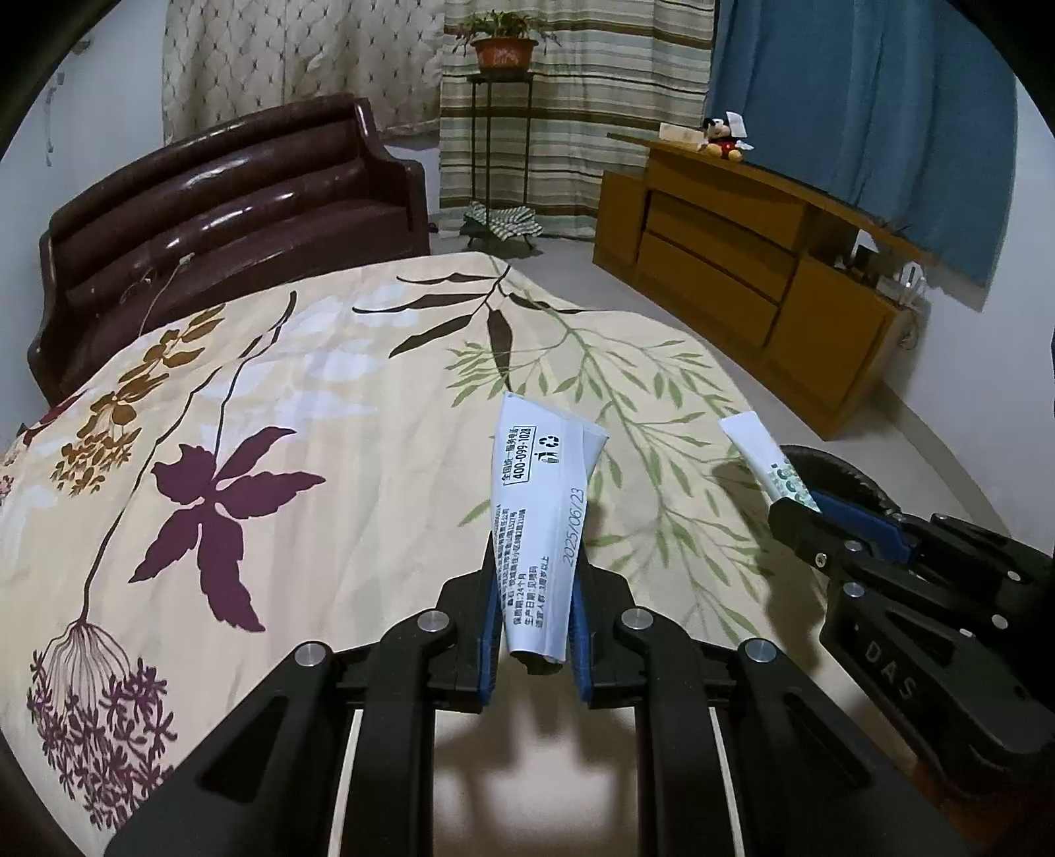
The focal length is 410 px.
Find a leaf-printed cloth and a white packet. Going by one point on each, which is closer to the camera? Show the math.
Leaf-printed cloth: at (272, 474), depth ≈ 17.7 cm
White packet: at (547, 450), depth ≈ 11.9 cm
Comparison: 11.9 < 17.7
Closer to the camera: white packet
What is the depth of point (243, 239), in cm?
126.9
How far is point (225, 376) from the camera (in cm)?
23.0
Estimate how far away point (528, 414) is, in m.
0.135
